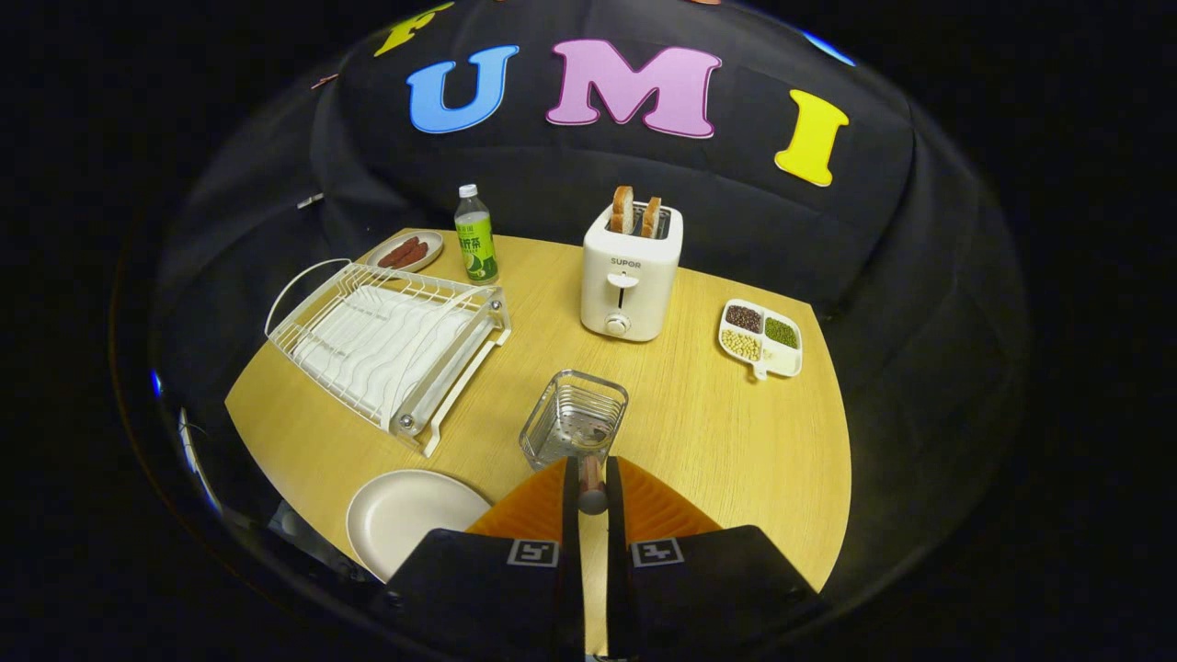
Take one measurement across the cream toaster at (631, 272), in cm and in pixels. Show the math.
True size ≈ 11.2 cm
Endpoints: (583, 271), (675, 274)
Apparent size = sqrt((675 - 583)^2 + (274 - 271)^2) = 92 px
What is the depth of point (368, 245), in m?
0.79
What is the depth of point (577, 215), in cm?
64.8
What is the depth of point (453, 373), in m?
0.35
